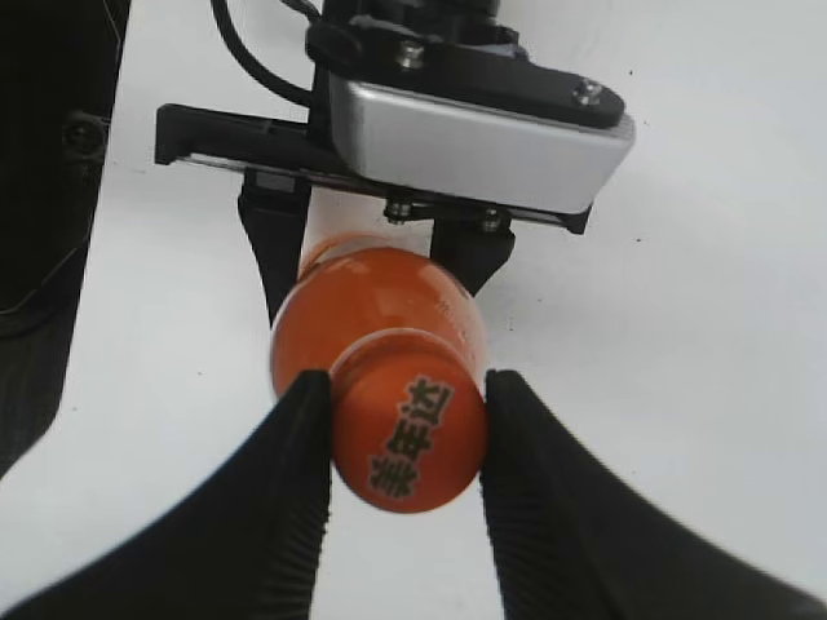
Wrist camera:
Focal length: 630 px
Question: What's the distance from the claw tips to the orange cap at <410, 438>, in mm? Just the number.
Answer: 11

